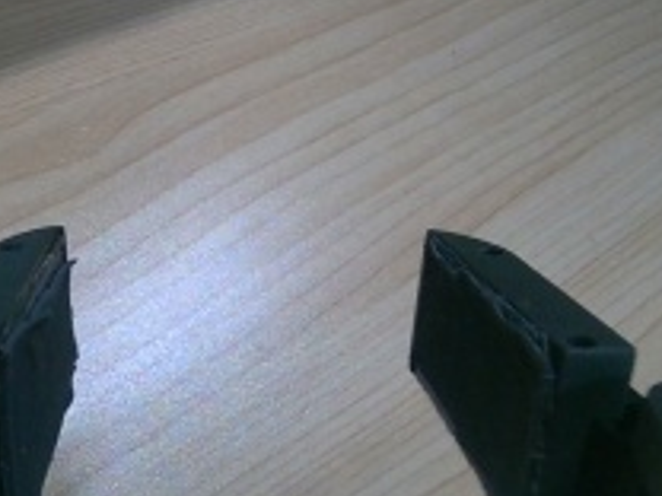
The spot at pixel 278,373 is how far from the camera? Measure in millimetres. 154 mm
Okay, the spot at pixel 628,399 versus the bare wooden counter at 323,116: which one's closer to the camera? the spot at pixel 628,399
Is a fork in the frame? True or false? false
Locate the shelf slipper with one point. shelf slipper not found
Next: depth of the spot at pixel 574,36 minus depth of the spot at pixel 132,287. Measure in millimetres. 105 mm
